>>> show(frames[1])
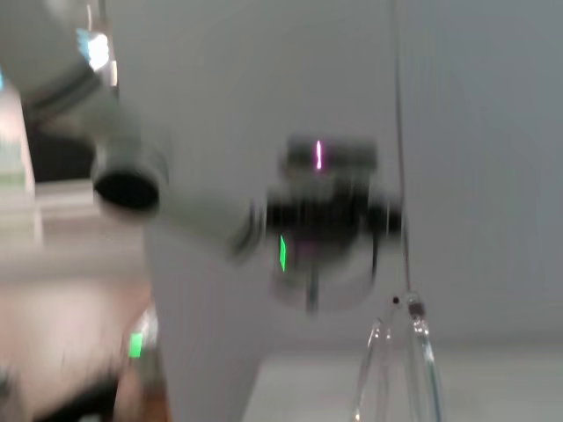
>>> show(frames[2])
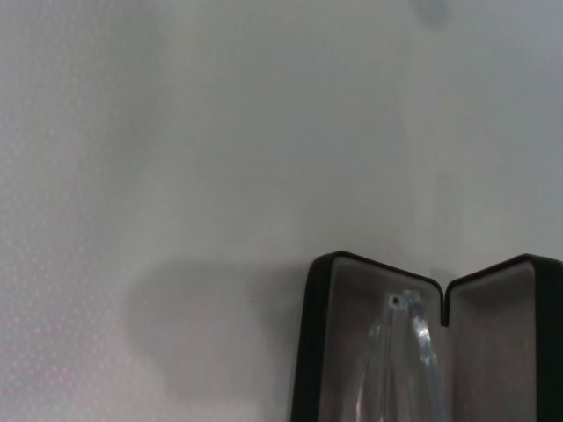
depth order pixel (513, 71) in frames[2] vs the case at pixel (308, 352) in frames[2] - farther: pixel (513, 71) in frames[2]
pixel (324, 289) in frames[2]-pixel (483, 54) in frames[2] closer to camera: pixel (324, 289) in frames[2]
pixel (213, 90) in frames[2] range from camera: 22.4 centimetres
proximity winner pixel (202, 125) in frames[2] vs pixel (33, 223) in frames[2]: pixel (33, 223) in frames[2]
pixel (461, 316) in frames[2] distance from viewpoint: 21.8 centimetres
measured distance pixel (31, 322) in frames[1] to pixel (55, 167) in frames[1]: 70.6 centimetres
